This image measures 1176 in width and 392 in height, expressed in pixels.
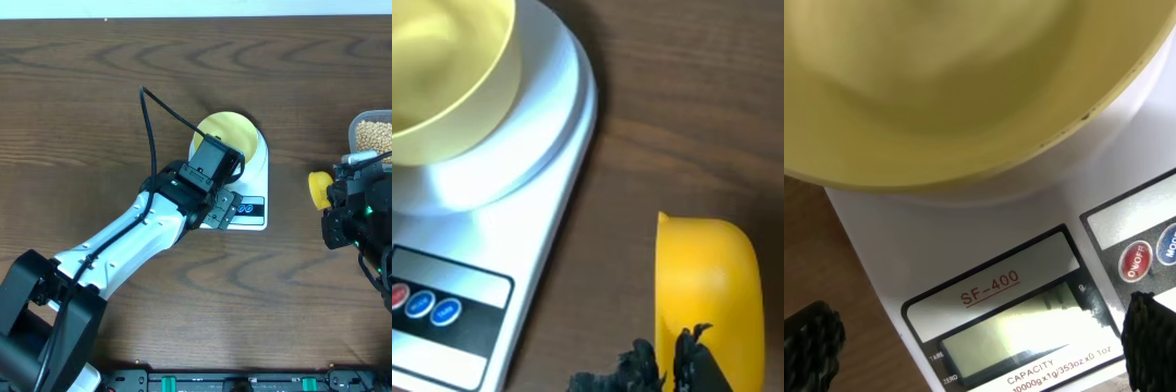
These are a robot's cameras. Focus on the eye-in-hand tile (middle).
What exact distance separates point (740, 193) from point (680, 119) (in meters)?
0.057

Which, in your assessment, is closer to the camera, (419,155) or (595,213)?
(419,155)

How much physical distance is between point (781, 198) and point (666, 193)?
0.062m

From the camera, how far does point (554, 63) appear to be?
11.32 inches

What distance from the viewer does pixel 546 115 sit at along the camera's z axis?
27.6 centimetres

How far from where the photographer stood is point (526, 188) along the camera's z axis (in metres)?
0.277

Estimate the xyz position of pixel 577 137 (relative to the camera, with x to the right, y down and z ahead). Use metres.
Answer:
(-0.005, -0.031, 0.284)

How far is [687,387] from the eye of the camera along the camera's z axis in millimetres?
77

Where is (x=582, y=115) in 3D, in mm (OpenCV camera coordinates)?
(-2, -43, 288)

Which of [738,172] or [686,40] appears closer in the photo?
[738,172]

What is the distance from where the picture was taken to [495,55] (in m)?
0.291

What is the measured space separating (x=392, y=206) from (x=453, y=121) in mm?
68

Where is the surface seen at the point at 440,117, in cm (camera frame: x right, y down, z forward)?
(-6.0, -3.2, 22.9)

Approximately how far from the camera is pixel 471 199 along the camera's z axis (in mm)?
270

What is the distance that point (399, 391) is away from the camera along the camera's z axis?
0.271 metres

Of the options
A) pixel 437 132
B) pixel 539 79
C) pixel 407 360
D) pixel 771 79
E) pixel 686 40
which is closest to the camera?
pixel 437 132

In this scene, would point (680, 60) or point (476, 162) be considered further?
point (680, 60)

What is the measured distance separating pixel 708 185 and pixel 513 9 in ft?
0.433

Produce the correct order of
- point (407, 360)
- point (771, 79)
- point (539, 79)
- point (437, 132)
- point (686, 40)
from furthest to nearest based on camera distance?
point (686, 40), point (771, 79), point (539, 79), point (407, 360), point (437, 132)

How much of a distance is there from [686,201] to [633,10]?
0.456 ft

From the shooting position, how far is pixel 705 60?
319 mm

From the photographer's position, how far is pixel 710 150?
0.963ft

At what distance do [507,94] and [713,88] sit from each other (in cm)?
12.2
